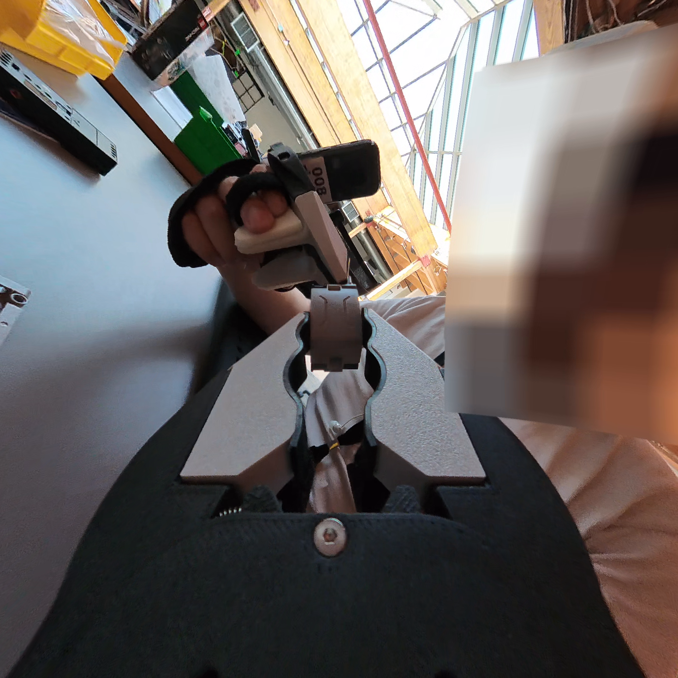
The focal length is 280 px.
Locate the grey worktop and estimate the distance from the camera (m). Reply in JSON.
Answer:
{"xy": [91, 293], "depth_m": 0.225}

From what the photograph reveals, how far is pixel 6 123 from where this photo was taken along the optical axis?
25.9 cm

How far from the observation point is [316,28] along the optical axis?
4.491 meters

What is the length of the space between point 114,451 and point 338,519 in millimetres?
180

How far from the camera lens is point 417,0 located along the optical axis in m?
4.617

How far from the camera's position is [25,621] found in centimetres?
10.6

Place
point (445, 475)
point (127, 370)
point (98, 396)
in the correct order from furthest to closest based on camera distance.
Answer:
point (127, 370) → point (98, 396) → point (445, 475)

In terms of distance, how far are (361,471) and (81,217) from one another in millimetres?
375

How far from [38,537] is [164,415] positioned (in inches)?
3.81

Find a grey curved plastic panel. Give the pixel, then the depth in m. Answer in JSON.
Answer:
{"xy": [333, 332], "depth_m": 0.131}

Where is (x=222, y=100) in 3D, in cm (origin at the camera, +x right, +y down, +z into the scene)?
(-54.8, -112.6, 134.3)

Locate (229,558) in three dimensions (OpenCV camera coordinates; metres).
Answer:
(-0.018, 0.037, 0.048)

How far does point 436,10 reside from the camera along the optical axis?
14.879ft

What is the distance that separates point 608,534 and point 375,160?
0.368 metres

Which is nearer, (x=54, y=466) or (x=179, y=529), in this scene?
(x=179, y=529)

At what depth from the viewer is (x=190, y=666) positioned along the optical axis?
38 millimetres

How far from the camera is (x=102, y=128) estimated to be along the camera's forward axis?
0.434 meters

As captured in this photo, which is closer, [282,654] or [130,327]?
[282,654]

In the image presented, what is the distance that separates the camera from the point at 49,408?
0.154 meters
